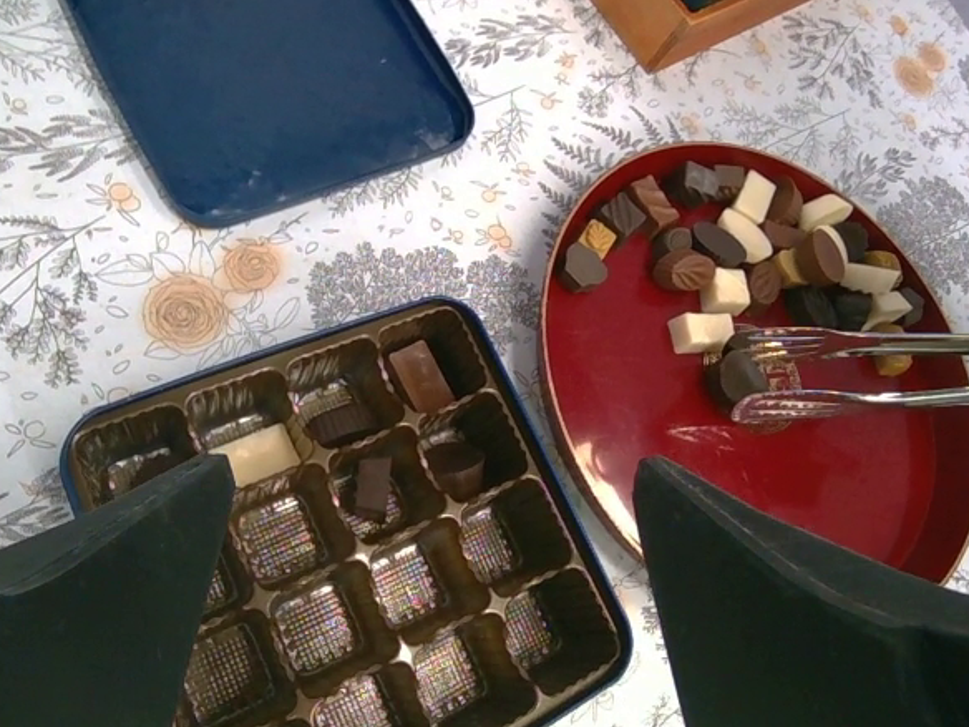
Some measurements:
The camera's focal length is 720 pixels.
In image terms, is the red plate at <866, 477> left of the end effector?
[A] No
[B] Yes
A
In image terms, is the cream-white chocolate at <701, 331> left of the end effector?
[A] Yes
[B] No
B
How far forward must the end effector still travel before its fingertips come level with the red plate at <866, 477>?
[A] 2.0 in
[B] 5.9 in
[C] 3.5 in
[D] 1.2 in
B
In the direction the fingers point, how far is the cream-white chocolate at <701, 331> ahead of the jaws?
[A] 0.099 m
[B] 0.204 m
B
